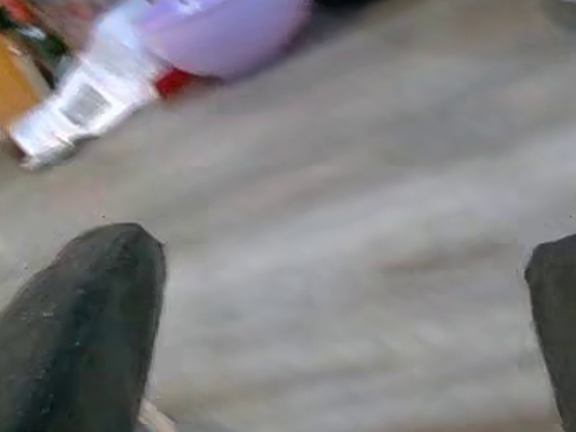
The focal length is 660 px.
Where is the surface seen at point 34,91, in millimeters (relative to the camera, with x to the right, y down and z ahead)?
(-215, -106, 562)

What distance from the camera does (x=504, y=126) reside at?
0.258 meters

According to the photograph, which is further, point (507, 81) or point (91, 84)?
point (91, 84)

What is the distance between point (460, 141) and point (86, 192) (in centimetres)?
25.3

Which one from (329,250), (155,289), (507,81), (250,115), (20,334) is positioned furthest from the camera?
(250,115)

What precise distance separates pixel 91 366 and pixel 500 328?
0.425 feet

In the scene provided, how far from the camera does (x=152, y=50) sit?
20.99 inches

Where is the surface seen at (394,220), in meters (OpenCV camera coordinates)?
(0.039, 0.002, 0.238)

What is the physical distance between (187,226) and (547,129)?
16.5 cm

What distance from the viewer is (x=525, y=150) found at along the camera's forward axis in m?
0.237

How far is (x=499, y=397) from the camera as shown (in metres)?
0.155

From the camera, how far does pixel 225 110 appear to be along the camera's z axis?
0.430 metres

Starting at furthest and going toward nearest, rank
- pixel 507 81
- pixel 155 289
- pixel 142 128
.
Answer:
1. pixel 142 128
2. pixel 507 81
3. pixel 155 289

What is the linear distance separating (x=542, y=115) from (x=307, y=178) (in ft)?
0.341

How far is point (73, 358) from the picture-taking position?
6.6 cm

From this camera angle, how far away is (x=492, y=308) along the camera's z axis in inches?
7.08

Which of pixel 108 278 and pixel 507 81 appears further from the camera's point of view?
pixel 507 81

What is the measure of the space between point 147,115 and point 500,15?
0.268 m

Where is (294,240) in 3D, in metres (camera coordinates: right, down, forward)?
(0.002, 0.010, 0.257)

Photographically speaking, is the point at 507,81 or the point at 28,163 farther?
the point at 28,163

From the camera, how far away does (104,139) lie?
19.71 inches

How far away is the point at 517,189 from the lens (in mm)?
220

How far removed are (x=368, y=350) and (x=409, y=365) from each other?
0.60 inches
